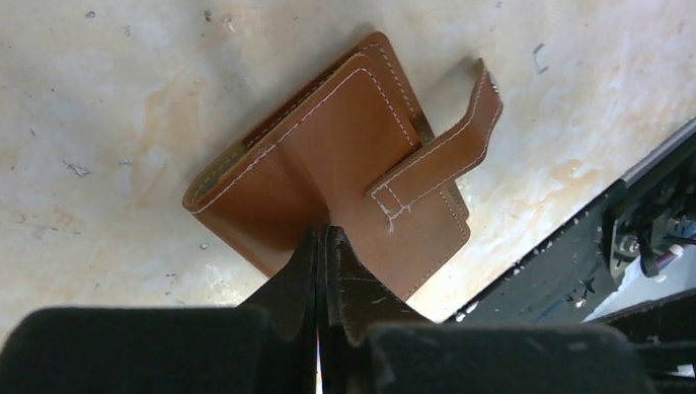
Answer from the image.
Give me the range from the camera to the point at column 631, row 301. Report lengths in millimetres. -> It's 395 mm away.
Give me the range from the camera to the point at column 232, row 301. Report lengths in millimetres. -> It's 162 mm away.
Give me the range from the camera to the point at column 265, row 145. Report lengths in millimetres. -> It's 126 mm away.
